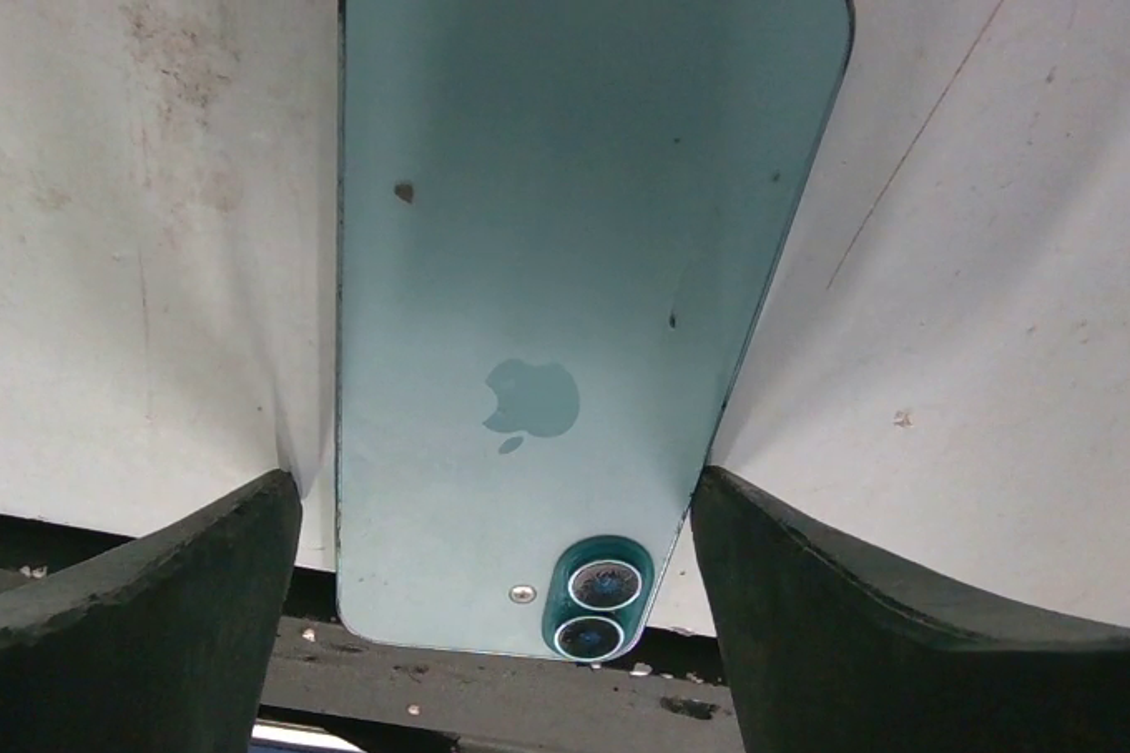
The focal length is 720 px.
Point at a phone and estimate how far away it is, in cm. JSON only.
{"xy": [584, 133], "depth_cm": 10.6}
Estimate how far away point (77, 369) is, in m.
0.136
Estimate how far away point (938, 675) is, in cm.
6.6
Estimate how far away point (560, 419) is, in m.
0.135
